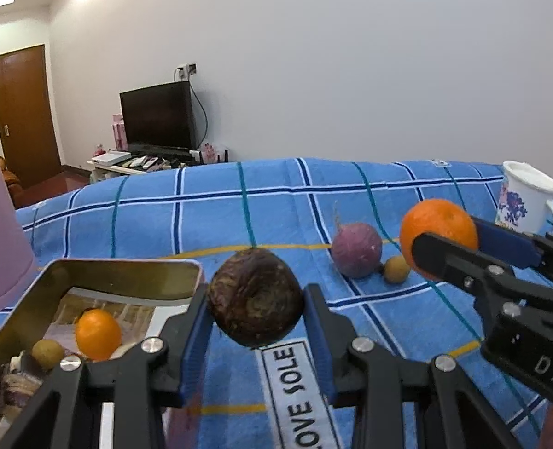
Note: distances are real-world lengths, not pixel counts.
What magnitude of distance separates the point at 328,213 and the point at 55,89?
4303mm

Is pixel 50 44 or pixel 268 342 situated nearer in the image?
pixel 268 342

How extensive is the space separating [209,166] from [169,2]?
1.883 m

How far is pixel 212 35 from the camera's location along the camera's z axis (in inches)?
54.04

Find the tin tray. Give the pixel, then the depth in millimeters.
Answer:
(128, 274), 207 millimeters

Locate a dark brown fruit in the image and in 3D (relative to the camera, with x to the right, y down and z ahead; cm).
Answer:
(256, 297), at (-0.7, 2.7, 10.2)

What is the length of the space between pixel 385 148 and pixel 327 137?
0.297 meters

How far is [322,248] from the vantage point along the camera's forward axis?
28.8cm

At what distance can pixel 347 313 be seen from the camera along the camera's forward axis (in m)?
0.213

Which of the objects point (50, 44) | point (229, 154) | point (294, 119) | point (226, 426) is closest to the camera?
point (226, 426)

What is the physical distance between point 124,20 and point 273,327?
8.570ft

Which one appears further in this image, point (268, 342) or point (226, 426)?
point (226, 426)

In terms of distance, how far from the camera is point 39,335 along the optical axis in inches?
6.32

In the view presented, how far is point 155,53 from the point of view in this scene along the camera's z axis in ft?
5.326

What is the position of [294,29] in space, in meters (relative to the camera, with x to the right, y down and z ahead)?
(0.105, -0.967, 1.156)

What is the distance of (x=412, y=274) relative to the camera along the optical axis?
0.252 meters

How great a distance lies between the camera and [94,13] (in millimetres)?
1742

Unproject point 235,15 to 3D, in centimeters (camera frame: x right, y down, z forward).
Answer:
(-21.0, -117.0, 124.7)

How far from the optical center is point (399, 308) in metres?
0.215
